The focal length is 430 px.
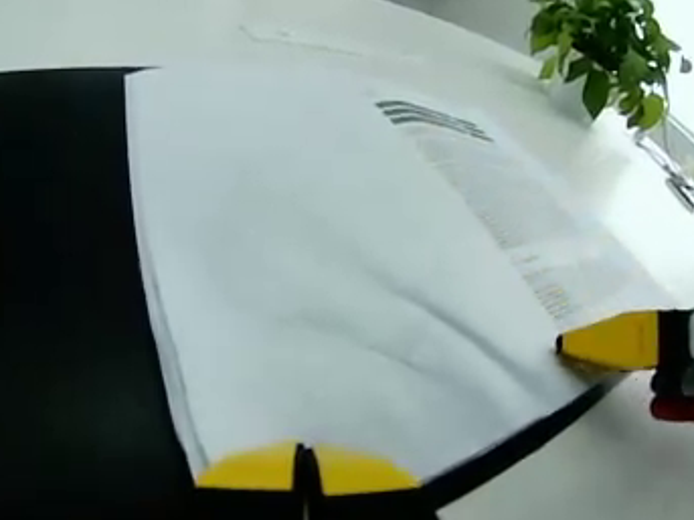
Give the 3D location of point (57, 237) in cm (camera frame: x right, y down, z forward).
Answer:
(-11.7, -0.9, 14.4)

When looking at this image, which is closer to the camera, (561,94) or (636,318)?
(636,318)

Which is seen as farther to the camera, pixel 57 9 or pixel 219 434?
pixel 57 9

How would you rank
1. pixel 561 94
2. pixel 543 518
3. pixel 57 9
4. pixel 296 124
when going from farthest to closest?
pixel 561 94 → pixel 57 9 → pixel 296 124 → pixel 543 518

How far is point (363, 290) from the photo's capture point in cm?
18.0

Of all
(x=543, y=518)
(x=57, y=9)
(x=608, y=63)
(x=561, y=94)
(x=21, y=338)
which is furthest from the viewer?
(x=561, y=94)

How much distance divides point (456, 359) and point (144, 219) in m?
0.14

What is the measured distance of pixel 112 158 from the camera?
18.9 centimetres

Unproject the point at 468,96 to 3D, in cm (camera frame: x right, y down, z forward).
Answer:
(16.1, -20.9, 50.9)

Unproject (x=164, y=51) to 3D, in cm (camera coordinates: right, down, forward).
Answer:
(-15.1, -17.8, 30.8)

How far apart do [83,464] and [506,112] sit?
58.5 centimetres

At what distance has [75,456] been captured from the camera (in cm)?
9.5

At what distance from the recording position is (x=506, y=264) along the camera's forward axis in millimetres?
231

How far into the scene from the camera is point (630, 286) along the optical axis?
0.28 m

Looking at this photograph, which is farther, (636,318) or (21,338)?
(636,318)

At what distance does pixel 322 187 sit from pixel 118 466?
0.551 ft

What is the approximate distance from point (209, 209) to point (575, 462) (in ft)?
0.68

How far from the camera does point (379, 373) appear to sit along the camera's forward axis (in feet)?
0.50

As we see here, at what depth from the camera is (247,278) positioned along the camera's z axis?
0.16 meters

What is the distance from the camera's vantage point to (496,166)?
33.1cm

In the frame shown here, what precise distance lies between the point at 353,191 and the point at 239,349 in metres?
0.12

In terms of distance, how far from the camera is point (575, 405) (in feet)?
0.60
